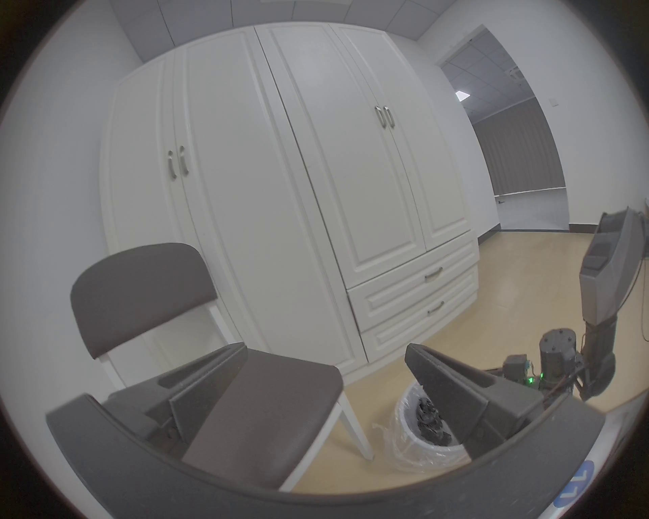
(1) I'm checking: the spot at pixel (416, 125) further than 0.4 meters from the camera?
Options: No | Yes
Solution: Yes
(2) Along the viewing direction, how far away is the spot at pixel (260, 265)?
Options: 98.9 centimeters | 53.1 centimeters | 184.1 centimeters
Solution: 53.1 centimeters
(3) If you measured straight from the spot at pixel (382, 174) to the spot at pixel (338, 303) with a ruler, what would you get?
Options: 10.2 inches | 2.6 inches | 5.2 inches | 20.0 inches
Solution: 20.0 inches
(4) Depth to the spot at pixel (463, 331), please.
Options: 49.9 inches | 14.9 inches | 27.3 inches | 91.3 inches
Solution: 27.3 inches
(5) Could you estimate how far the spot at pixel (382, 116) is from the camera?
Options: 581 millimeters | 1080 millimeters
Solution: 581 millimeters
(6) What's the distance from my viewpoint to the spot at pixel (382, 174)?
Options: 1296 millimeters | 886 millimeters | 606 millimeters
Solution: 606 millimeters
